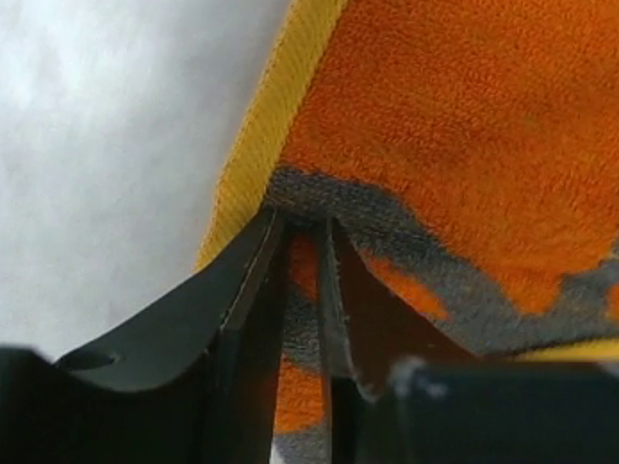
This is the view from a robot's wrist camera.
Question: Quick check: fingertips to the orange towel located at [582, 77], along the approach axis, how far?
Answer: roughly 17 mm

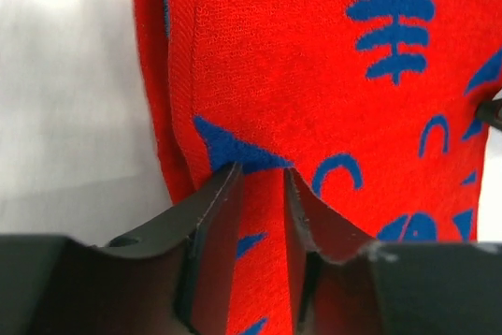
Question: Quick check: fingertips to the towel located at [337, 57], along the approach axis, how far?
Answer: roughly 51 mm

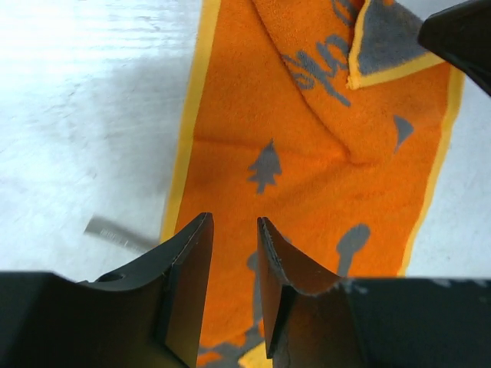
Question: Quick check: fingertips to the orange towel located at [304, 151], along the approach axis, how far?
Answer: roughly 76 mm

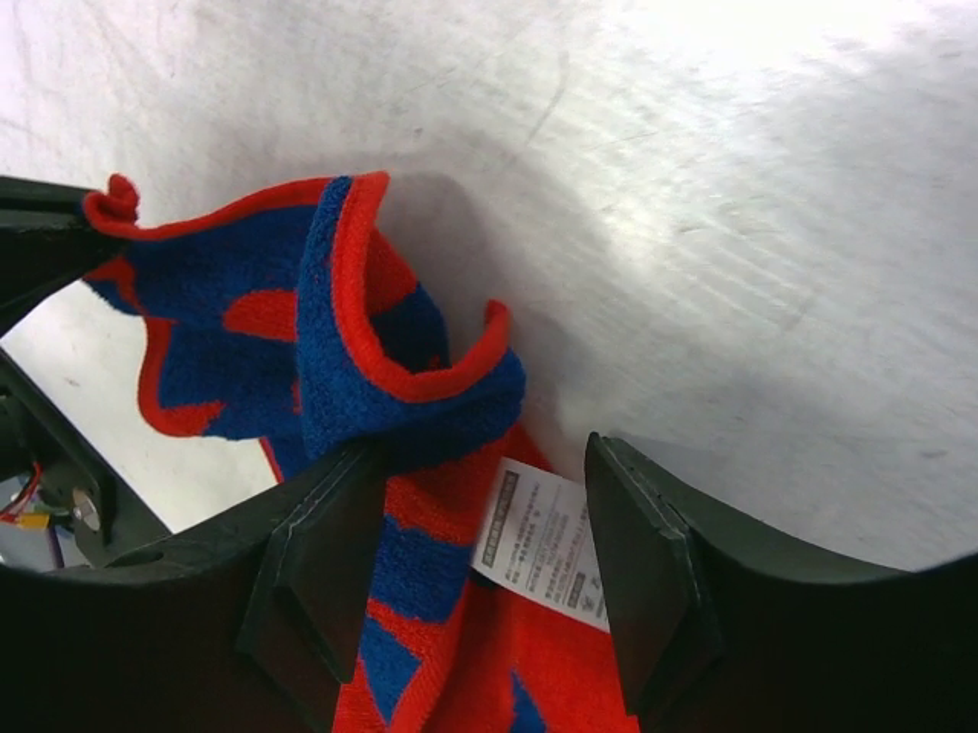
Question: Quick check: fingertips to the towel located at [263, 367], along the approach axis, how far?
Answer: roughly 37 mm

